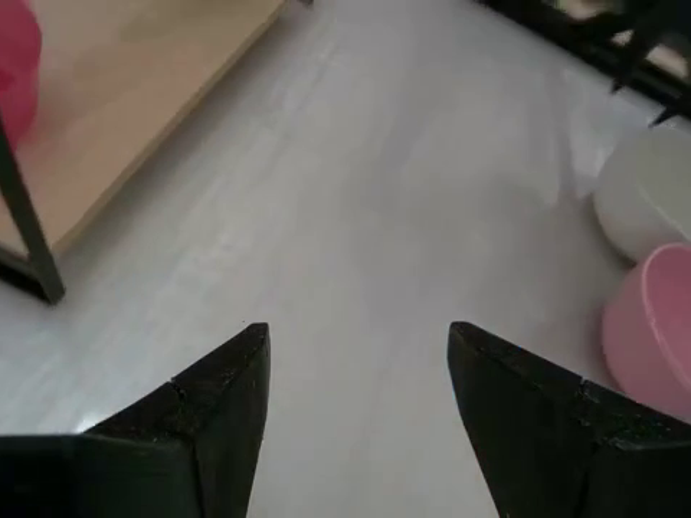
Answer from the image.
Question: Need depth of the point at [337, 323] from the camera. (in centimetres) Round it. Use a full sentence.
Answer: The distance between the lens and the point at [337, 323] is 31 cm.

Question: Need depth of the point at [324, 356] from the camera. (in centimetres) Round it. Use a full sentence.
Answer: The distance between the lens and the point at [324, 356] is 29 cm.

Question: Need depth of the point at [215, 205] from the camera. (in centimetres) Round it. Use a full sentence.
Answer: The distance between the lens and the point at [215, 205] is 32 cm.

